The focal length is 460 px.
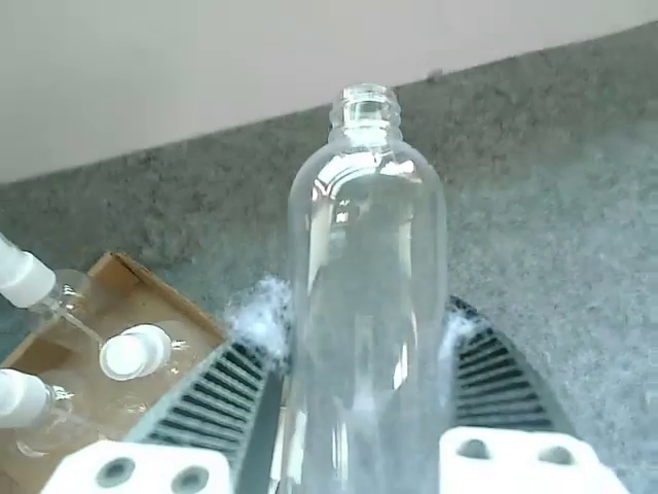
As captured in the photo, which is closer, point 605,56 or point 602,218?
point 602,218

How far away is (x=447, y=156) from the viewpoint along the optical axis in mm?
380

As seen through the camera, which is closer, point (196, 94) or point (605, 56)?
point (196, 94)

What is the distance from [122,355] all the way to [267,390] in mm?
121

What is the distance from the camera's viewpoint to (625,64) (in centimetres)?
40.2

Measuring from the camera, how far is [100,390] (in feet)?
1.063

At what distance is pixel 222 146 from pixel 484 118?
0.224m

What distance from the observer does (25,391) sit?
0.210m

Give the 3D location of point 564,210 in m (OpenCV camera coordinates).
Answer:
(0.180, -0.027, 0.355)

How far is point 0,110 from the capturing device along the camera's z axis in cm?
31.6

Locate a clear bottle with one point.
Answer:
(368,257)

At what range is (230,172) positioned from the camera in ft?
1.277

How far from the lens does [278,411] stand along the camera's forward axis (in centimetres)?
10.2

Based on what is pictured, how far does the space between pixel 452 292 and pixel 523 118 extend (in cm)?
16.6

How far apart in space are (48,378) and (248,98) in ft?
0.811

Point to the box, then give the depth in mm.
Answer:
(154, 306), 343 mm

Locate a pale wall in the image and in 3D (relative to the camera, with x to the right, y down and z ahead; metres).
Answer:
(207, 62), at (-0.084, -0.127, 0.324)

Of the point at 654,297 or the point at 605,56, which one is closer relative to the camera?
the point at 654,297

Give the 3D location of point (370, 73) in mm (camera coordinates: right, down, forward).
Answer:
(34, -138, 373)

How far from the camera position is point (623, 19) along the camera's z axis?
38.8 cm
